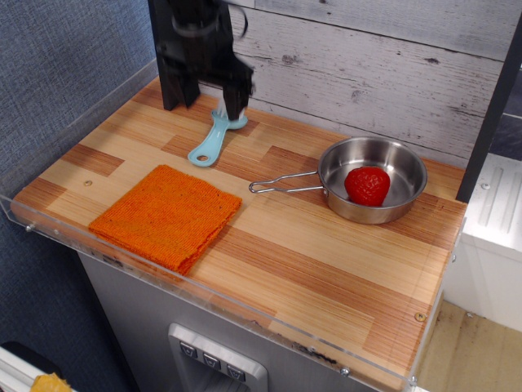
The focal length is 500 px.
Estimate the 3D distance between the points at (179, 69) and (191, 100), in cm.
4.5
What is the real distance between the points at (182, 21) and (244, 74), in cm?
7.3
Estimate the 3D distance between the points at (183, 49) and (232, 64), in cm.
5.4
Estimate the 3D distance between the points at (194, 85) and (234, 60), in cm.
7.2
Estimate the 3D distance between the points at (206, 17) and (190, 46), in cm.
4.1
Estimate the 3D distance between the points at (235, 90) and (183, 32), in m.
0.073
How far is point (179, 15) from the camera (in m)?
0.429
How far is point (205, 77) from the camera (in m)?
0.495
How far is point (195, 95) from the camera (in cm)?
54.1
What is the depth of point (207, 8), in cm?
42.1
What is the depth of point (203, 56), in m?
0.461
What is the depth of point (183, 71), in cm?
50.2
